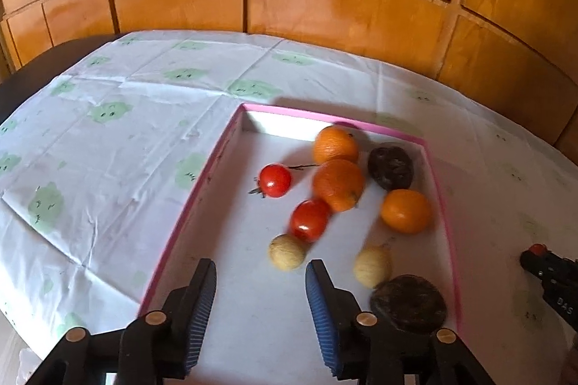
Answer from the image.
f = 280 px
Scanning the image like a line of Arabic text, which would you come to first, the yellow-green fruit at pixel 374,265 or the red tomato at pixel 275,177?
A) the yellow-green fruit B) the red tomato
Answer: A
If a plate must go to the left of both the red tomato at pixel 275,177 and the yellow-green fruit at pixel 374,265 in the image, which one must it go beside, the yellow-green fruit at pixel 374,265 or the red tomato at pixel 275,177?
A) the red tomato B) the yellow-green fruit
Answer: A
